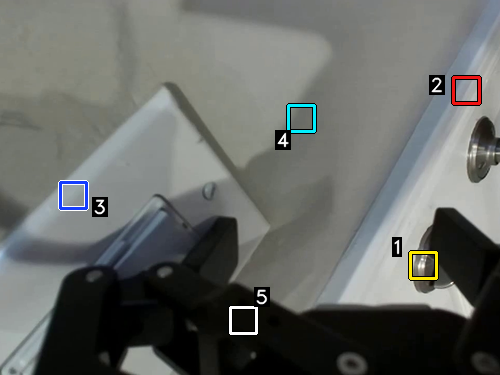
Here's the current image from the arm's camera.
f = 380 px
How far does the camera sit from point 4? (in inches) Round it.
Roughly 7 inches.

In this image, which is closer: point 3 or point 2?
Point 3 is nearer.

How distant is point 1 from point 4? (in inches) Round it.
I get 8 inches.

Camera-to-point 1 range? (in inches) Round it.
I'd estimate 13 inches.

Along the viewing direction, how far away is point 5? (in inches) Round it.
Point 5 sits about 3 inches away.

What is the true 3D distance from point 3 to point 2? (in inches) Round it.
I get 11 inches.

